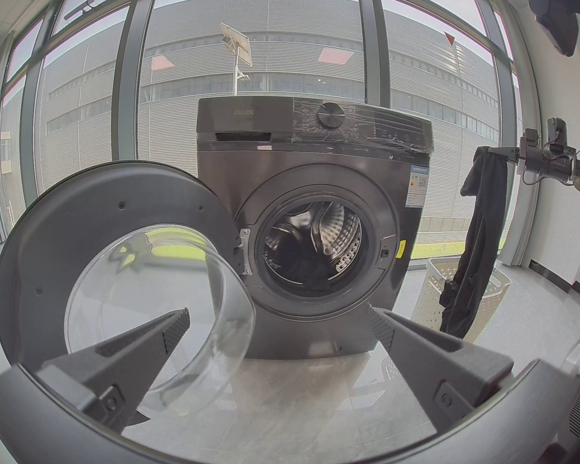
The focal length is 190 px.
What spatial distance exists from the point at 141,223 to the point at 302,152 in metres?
0.33

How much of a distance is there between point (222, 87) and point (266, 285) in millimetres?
1033

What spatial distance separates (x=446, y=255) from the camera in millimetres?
1368

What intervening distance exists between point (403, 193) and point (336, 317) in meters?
0.41

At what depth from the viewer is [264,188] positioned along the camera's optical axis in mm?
416

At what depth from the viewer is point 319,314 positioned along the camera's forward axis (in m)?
0.57

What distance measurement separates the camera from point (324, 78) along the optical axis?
2.754 ft

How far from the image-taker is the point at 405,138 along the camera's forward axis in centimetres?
38.7

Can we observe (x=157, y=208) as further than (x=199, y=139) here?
No

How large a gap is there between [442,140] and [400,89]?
0.46 m

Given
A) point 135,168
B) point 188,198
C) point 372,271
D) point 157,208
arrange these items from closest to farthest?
1. point 135,168
2. point 157,208
3. point 188,198
4. point 372,271

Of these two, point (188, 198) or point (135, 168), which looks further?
point (188, 198)

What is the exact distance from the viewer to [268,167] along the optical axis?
15.62 inches

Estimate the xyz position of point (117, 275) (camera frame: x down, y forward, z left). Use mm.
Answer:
(57, 169, 202)

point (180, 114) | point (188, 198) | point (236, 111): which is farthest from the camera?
point (180, 114)

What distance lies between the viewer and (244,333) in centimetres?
31.9

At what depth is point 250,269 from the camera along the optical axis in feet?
1.61

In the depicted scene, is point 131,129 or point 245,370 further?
point 131,129

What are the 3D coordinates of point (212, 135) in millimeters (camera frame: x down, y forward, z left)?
(-208, 356, 167)

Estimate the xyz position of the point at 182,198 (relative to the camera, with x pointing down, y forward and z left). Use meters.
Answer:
(-0.047, 0.246, 0.156)

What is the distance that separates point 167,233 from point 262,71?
1035 millimetres

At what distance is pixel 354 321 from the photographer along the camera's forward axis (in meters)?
0.59

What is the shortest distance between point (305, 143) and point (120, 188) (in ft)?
1.14
